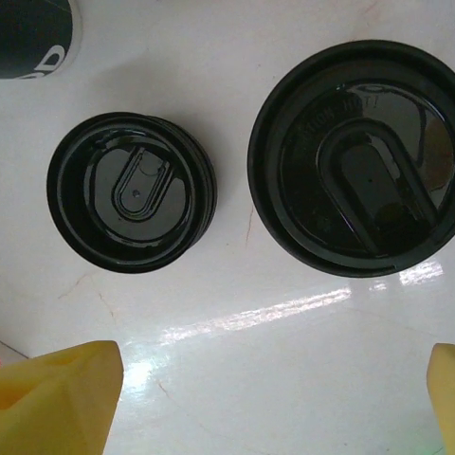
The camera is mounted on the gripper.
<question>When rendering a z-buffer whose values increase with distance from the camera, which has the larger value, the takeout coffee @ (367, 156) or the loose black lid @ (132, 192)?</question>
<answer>the loose black lid</answer>
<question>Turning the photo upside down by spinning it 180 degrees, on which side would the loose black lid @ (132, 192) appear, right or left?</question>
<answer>right</answer>
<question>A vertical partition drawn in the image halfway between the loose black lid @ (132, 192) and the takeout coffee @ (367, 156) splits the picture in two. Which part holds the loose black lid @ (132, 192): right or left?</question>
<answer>left</answer>
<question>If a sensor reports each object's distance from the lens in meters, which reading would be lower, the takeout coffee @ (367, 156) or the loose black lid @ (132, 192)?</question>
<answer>the takeout coffee</answer>
